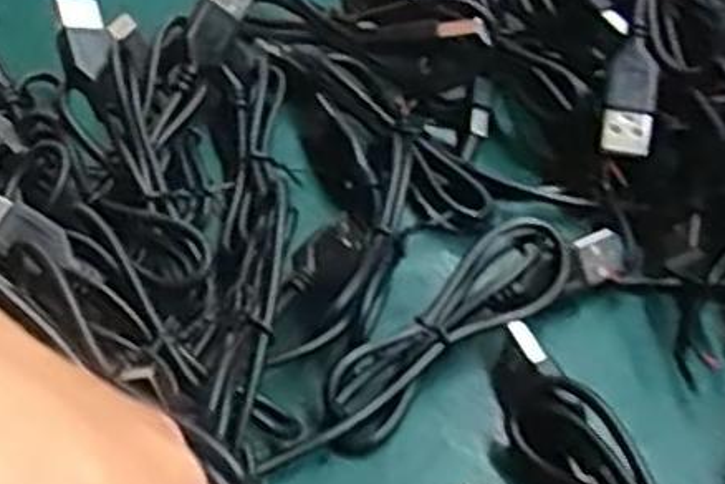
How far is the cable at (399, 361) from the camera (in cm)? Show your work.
Edges: (258, 474), (606, 229)
Physical size ≈ 10.7 cm
Apparent size = √((606 − 258)² + (474 − 229)²) = 426 px
Focal length ≈ 1070 px
Distance from the camera = focal length × physical size ÷ apparent size = 1070 × 10.7 ÷ 426 = 26.9 cm
